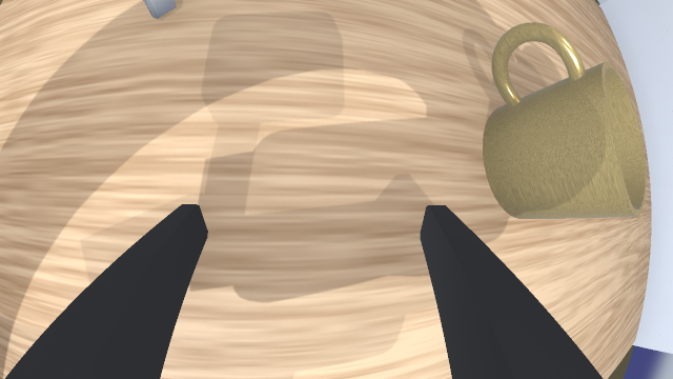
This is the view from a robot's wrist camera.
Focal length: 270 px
How far does the camera sit from the mug at column 564, row 139?
90 mm, roughly.
Depth reading at point column 387, row 122?
Approximately 129 mm.
Estimate the true distance between point column 415, row 180 and the mug at column 564, row 139.
I get 76 mm.
